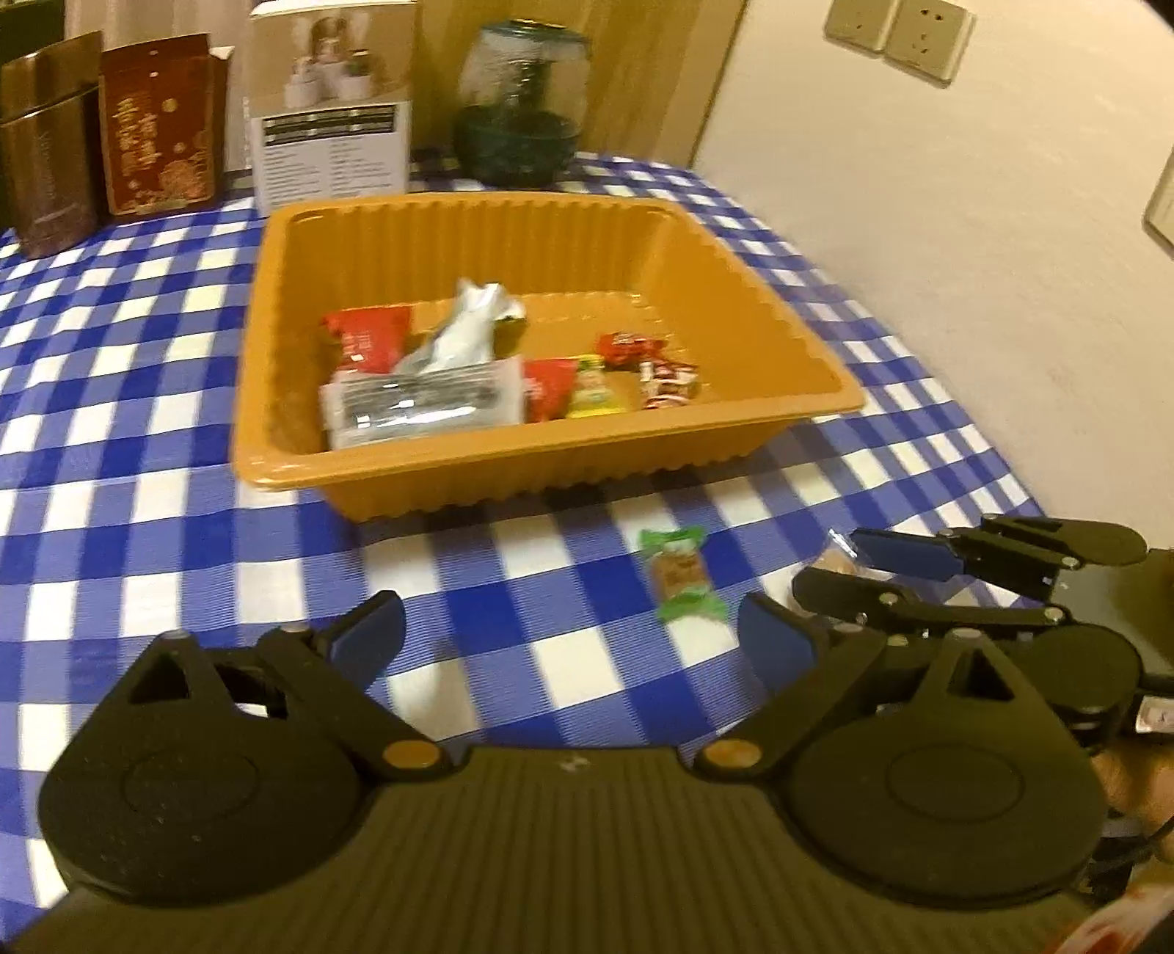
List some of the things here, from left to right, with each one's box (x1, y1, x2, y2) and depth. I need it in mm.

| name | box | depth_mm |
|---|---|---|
| orange plastic basket | [233, 192, 863, 520] | 354 |
| white cardboard box | [246, 0, 416, 215] | 319 |
| red snack packet | [323, 306, 412, 374] | 249 |
| white plastic wrapper | [394, 278, 525, 375] | 264 |
| glass jar | [453, 20, 589, 188] | 397 |
| red snack packet | [523, 359, 577, 422] | 257 |
| yellow candy packet | [566, 354, 627, 418] | 279 |
| red snack packet | [595, 332, 667, 369] | 306 |
| green wrapped candy | [638, 526, 727, 623] | 213 |
| red snack packet | [640, 360, 699, 409] | 291 |

